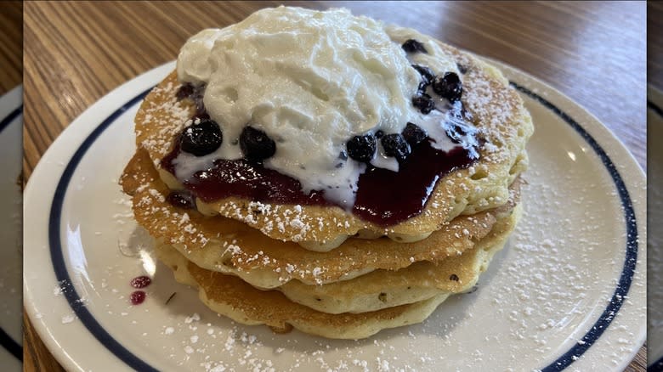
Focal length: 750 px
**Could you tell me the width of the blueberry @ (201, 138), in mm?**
14 millimetres

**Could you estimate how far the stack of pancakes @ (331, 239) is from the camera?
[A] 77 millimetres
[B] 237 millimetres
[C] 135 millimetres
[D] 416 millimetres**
[B] 237 millimetres

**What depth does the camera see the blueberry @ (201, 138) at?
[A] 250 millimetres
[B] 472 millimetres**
[A] 250 millimetres

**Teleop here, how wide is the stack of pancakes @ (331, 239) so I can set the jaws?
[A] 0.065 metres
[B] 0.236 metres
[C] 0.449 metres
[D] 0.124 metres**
[D] 0.124 metres

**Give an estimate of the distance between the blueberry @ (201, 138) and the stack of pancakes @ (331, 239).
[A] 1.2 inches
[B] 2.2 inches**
[B] 2.2 inches

